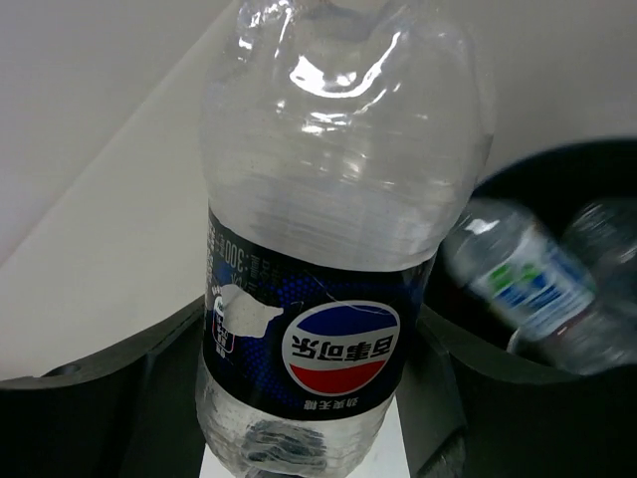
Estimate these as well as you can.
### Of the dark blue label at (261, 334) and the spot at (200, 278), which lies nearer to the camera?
dark blue label at (261, 334)

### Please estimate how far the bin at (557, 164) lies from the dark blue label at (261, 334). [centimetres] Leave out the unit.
30.4

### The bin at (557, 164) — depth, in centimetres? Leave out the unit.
30.3

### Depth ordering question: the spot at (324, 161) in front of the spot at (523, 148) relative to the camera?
yes

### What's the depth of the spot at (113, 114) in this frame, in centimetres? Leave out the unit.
32.4

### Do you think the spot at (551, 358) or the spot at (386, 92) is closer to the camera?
spot at (386, 92)

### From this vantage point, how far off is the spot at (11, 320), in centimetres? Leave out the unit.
58.4

